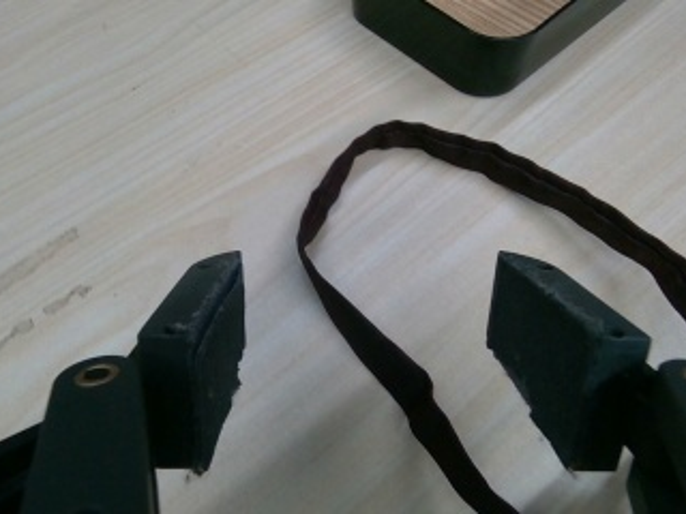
How far into the scene is the dark brown strap at 378,354, counting from the camera?
15.4 cm
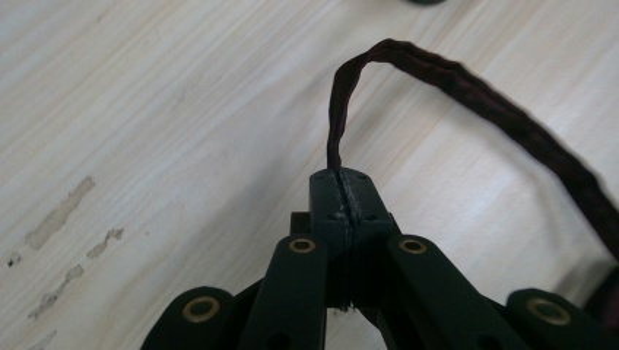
How far into the scene is the spot at pixel 362,137, counting from the camera?
14.8 cm
